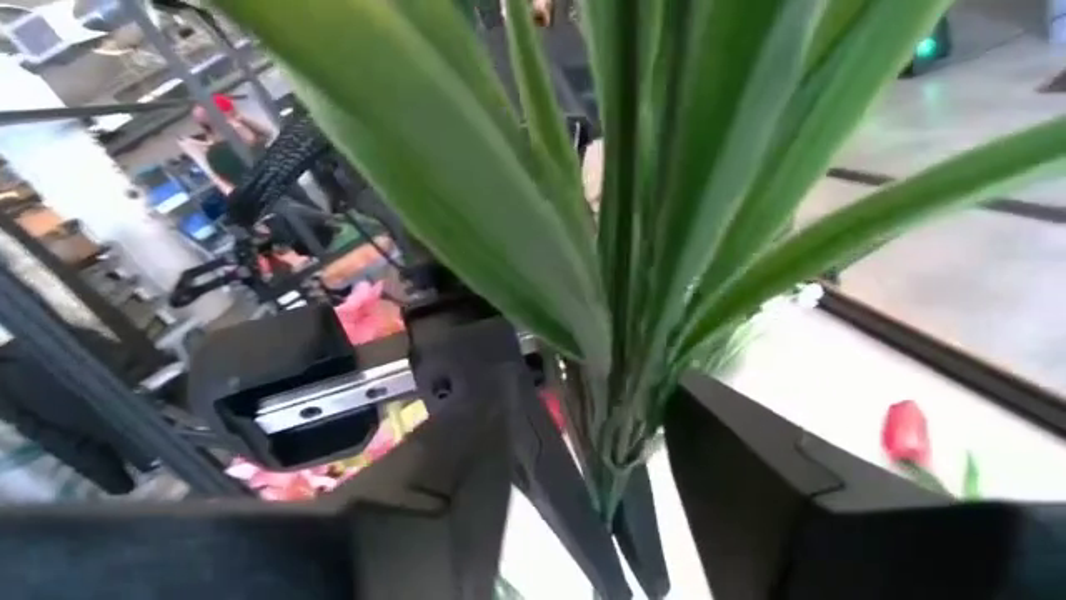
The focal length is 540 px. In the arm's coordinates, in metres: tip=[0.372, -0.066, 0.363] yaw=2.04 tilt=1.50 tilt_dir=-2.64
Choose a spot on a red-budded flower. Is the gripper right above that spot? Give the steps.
Red-budded flower: at (905, 432)
Where the gripper would land: below the image
Gap right in the image ≈ 0.151 m
Gap up in the image ≈ 0.243 m
Image right, in the arm's axes = (cos(yaw), sin(yaw)) = (cos(2.04), sin(2.04)) = (-0.452, 0.892)
Image up, in the arm's axes = (-sin(yaw), cos(yaw)) = (-0.892, -0.452)
Move = gap right · image right + gap up · image up = 0.151 · (-0.452, 0.892) + 0.243 · (-0.892, -0.452) = (-0.285, 0.025) m
Target = tip + move = (0.372, -0.066) + (-0.285, 0.025) = (0.087, -0.041) m
Length of the move = √((-0.285)² + 0.025²) = 0.286 m
Lined up (within 0.02 m)? 0.286 ≥ 0.02, so no
